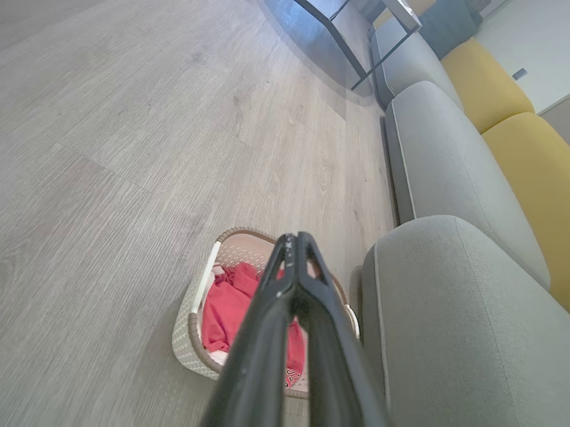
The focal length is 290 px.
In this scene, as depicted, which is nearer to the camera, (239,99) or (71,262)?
(71,262)

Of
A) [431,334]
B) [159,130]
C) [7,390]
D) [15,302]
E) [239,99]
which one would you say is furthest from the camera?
[239,99]

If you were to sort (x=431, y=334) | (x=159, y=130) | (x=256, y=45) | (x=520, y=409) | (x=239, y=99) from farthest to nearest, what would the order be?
(x=256, y=45) > (x=239, y=99) > (x=159, y=130) > (x=431, y=334) > (x=520, y=409)

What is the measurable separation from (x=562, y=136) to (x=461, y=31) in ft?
4.590

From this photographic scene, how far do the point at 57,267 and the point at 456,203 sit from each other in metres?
1.072

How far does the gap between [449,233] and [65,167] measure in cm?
79.2

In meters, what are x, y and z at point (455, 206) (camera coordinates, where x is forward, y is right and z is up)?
(0.954, 0.586, 0.024)

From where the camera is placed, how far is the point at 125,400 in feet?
1.371

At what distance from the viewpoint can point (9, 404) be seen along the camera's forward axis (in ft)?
1.147

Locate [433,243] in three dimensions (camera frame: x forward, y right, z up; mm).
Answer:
(658, 348, -70)

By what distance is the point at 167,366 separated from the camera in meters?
0.469

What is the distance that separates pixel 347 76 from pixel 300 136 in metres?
0.931

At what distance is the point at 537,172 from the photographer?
1386 millimetres

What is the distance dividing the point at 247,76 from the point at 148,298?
2.705ft

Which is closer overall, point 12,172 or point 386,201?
point 12,172

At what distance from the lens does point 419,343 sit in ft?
1.859

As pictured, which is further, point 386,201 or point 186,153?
point 386,201

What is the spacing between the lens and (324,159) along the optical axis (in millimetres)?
1074

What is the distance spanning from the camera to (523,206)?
4.445 ft

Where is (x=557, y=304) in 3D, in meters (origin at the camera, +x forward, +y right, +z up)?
(0.774, 0.789, -0.267)

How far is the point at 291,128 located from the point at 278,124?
60 millimetres

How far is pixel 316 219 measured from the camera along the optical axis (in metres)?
0.875

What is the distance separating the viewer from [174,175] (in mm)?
645
